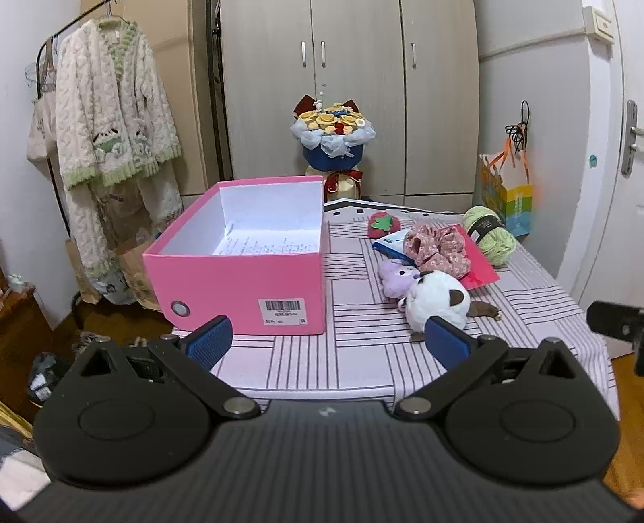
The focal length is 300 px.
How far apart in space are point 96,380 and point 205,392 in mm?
31

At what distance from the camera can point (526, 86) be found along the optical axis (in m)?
0.743

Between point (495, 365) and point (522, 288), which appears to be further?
point (522, 288)

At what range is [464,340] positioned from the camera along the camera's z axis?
9.9cm

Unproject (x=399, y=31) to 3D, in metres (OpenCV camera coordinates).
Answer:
(0.290, -0.851, 0.928)

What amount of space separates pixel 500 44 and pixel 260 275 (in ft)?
4.087

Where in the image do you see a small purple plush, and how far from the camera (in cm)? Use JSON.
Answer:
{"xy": [393, 276], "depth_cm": 37.9}

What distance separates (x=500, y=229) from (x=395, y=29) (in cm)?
96.5

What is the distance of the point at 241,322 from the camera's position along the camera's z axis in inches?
13.06

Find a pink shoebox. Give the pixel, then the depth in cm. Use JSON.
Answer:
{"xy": [242, 282], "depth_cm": 30.4}

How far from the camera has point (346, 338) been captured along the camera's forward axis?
33.8cm

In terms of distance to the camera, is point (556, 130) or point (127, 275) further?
point (127, 275)

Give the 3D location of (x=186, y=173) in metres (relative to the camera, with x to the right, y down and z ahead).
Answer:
(-0.641, -0.344, 1.256)

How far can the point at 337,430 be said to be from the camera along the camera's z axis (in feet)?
0.171

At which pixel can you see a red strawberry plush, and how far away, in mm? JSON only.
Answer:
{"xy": [382, 223], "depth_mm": 548}

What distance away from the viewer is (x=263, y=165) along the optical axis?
45.68 inches

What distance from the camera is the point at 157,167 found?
3.493 feet

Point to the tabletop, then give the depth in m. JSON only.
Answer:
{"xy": [354, 362], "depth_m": 0.303}

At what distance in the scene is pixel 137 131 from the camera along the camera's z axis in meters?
0.927

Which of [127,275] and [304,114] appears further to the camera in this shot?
[127,275]

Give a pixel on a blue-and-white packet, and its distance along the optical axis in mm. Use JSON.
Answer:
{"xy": [389, 246], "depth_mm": 480}

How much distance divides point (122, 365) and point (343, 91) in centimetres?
117.1
